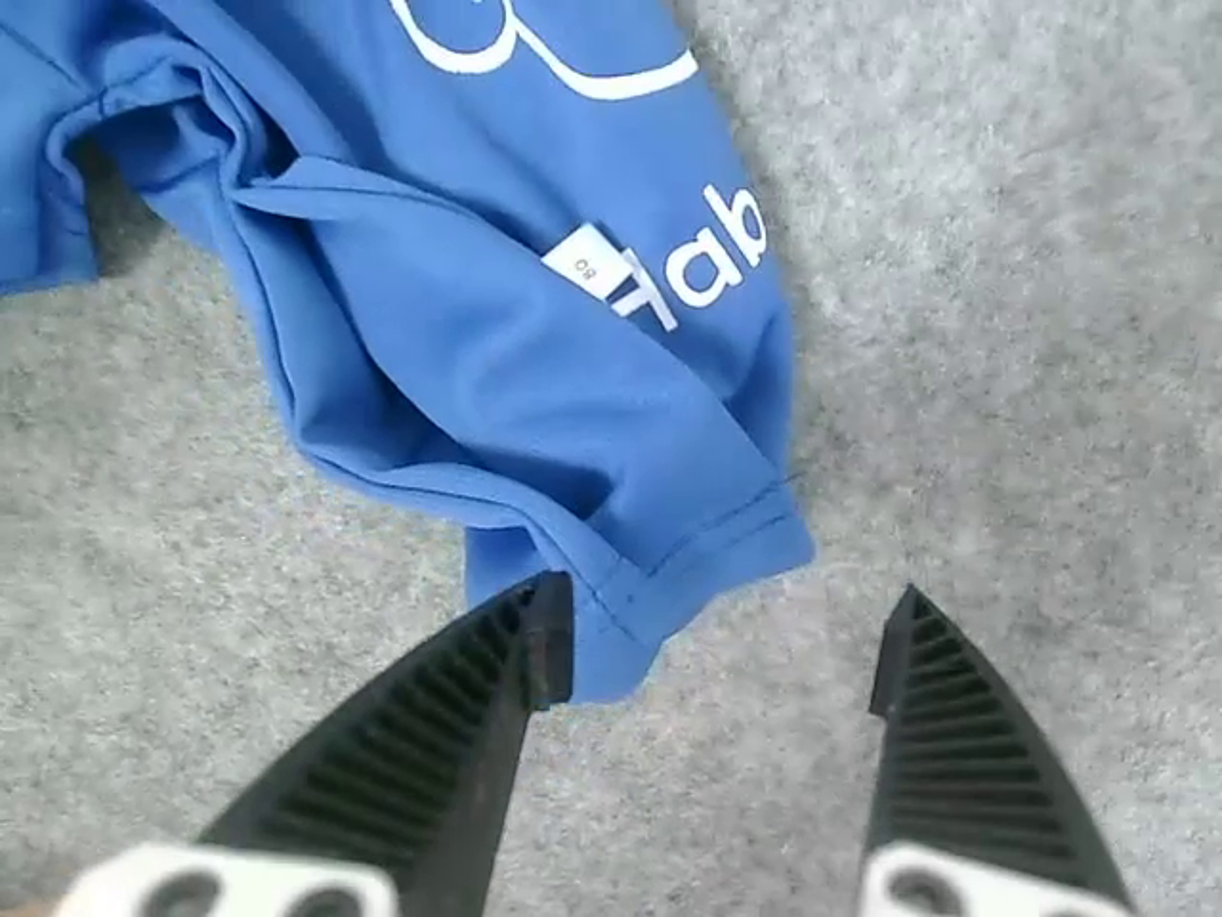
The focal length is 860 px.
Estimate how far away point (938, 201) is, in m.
0.197
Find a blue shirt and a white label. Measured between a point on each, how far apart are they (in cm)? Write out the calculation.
Blue shirt: at (384, 161), depth ≈ 18.4 cm
White label: at (583, 258), depth ≈ 18.8 cm
Offset in the image plane ≈ 4.6 cm
Depth offset = 18.8 - 18.4 = 0.4 cm
Straight-line distance = √(offset in the image plane² + depth offset²) = √(4.6² + 0.4²) = 4.6 cm
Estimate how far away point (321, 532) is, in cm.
21.8
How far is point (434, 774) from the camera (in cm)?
9.1
